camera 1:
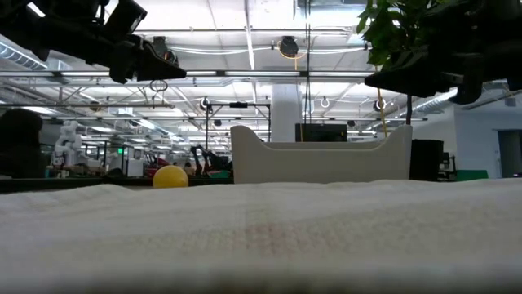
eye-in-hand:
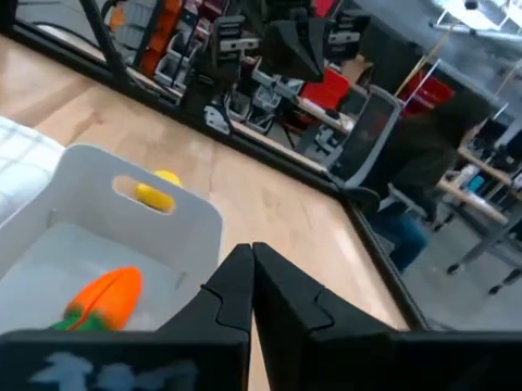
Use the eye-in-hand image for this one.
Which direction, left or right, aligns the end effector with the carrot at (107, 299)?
left
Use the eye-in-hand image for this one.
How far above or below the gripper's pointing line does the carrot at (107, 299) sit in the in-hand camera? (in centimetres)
down by 9.7cm
